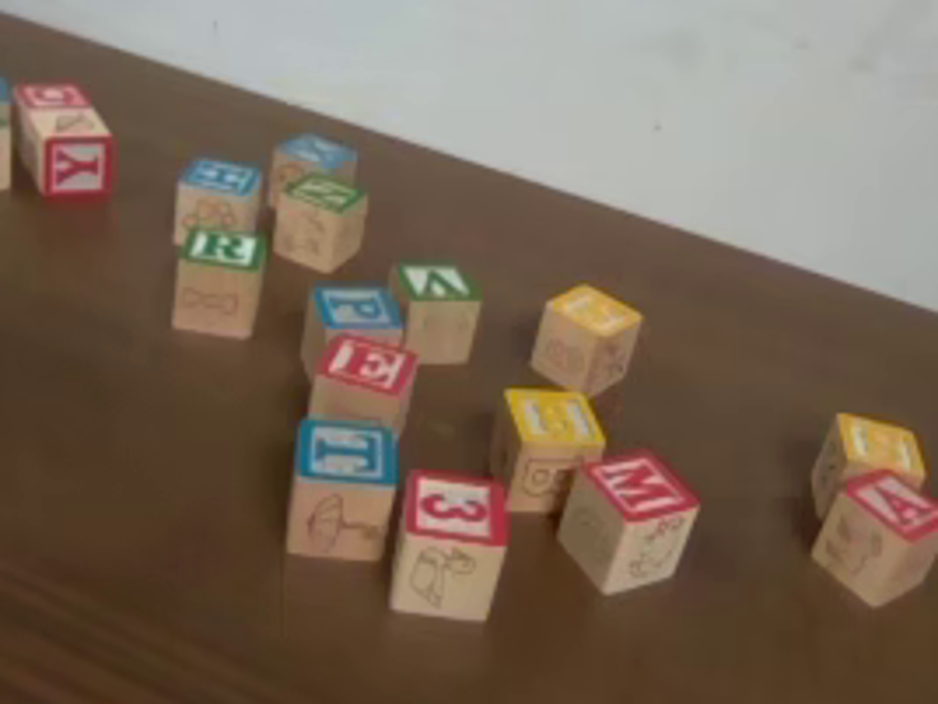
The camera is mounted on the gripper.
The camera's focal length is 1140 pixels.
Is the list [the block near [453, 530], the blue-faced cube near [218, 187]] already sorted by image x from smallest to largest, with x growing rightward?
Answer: No
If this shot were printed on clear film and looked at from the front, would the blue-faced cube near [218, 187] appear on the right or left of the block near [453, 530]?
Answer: Left
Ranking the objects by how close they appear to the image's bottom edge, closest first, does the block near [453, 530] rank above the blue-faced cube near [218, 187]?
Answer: Yes
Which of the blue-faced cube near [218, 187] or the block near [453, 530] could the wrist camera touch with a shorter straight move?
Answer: The block
